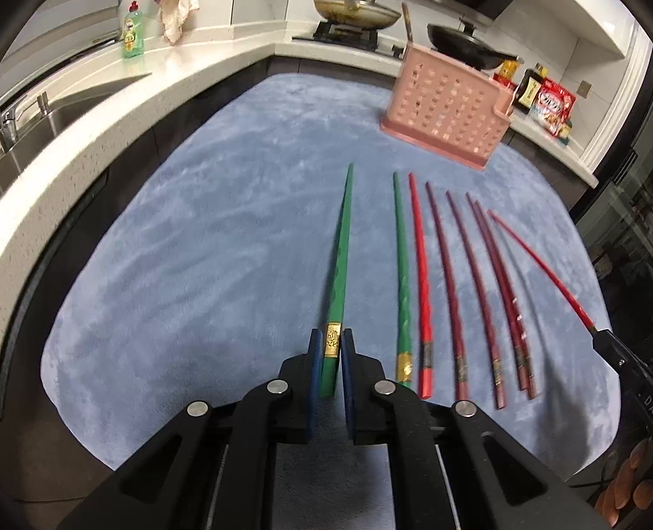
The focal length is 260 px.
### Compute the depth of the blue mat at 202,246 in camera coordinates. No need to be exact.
Somewhere near 18 cm.

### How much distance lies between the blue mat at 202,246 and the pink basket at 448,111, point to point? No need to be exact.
Straight line: 35 cm.

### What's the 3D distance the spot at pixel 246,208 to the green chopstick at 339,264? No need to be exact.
Best guess: 9 cm.

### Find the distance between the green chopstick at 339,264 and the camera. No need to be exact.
It's roughly 18 cm from the lens.

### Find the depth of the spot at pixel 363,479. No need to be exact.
I'd estimate 11 cm.

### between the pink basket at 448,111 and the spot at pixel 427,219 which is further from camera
The pink basket at 448,111 lies farther out.

